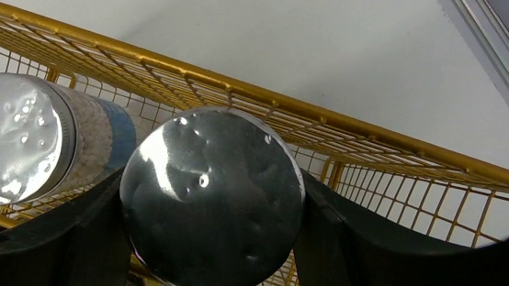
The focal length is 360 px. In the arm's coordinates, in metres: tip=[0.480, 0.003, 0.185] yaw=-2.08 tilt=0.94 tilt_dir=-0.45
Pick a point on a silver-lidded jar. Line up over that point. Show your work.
Silver-lidded jar: at (211, 180)
Where the gripper would land: (211, 173)
Gap right in the image ≈ 0.004 m
Gap up in the image ≈ 0.001 m
Image right, in the arm's axes = (cos(yaw), sin(yaw)) = (cos(-2.08), sin(-2.08)) = (-0.487, -0.873)
Image up, in the arm's axes = (-sin(yaw), cos(yaw)) = (0.873, -0.487)
Move = gap right × image right + gap up × image up = 0.004 × (-0.487, -0.873) + 0.001 × (0.873, -0.487) = (-0.001, -0.004) m
Goal = tip + move = (0.480, 0.003) + (-0.001, -0.004) = (0.479, -0.001) m
Length of the move = √((-0.001)² + (-0.004)²) = 0.004 m
Lined up to begin with (within 0.02 m)? 0.004 < 0.02, so yes
